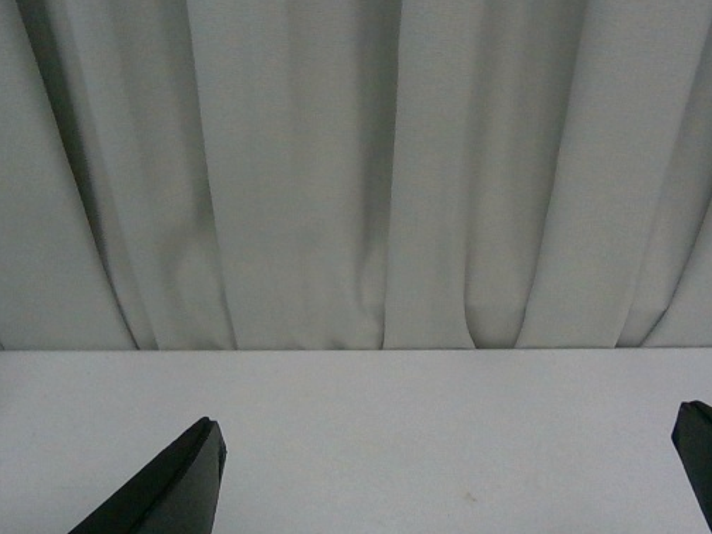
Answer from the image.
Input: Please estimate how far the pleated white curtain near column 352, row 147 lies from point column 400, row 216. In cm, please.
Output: 6 cm
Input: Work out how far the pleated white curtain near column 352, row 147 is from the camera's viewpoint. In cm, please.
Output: 43 cm
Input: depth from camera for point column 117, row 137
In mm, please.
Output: 420 mm
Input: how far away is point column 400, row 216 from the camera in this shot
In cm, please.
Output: 44 cm
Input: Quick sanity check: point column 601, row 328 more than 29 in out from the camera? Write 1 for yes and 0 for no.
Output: 0
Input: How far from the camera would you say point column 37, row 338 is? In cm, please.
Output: 55 cm
